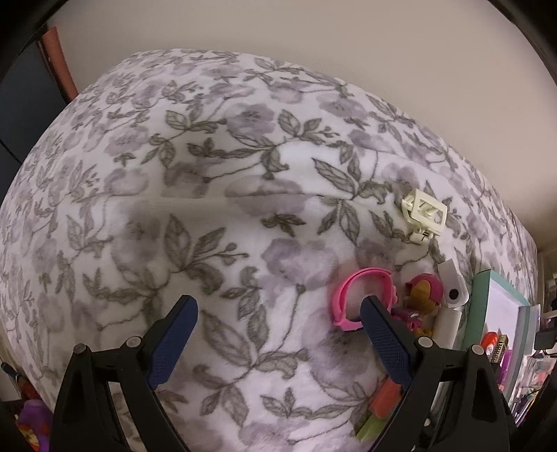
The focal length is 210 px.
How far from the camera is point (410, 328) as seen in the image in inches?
5.76

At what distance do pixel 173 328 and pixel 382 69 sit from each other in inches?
16.78

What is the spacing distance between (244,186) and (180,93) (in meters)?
0.21

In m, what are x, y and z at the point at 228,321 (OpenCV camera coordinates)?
(-0.040, 0.066, 0.160)

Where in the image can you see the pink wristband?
[358,296]

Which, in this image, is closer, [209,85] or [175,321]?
[175,321]

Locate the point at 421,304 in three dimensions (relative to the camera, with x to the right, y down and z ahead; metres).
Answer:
(0.124, 0.057, 0.150)

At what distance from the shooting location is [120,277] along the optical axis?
15.8 cm

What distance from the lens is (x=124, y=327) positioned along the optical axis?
144 mm

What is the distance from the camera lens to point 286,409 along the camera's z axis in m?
0.14

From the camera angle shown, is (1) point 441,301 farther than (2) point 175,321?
Yes

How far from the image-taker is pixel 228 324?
159 millimetres

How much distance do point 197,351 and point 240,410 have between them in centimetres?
6.4

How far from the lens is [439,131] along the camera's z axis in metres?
0.27

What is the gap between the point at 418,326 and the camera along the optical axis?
0.485 ft

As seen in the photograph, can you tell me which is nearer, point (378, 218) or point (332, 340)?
point (332, 340)

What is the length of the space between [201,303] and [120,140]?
0.24 m

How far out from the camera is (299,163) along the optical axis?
0.21 meters
